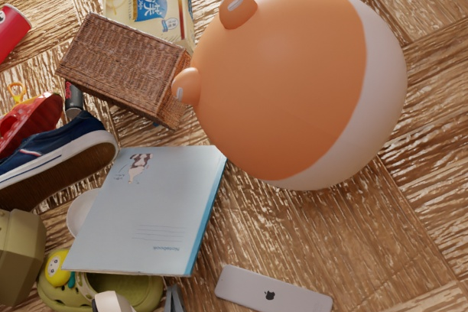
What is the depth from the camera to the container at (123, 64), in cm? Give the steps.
Edge pixels: (63, 55), (185, 108)
Real size across the view ≈ 20.5 cm
Apparent size = √((185 − 63)² + (108 − 55)²) = 133 px
Focal length ≈ 700 px
Distance from the camera = focal length × real size / apparent size = 700 × 20.5 / 133 = 107.9 cm
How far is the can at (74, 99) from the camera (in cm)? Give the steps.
Edge pixels: (68, 81), (67, 122)
Real size across the view ≈ 7.0 cm
Apparent size = √((68 − 67)² + (122 − 81)²) = 41 px
Distance from the camera = focal length × real size / apparent size = 700 × 7.0 / 41 = 119.5 cm
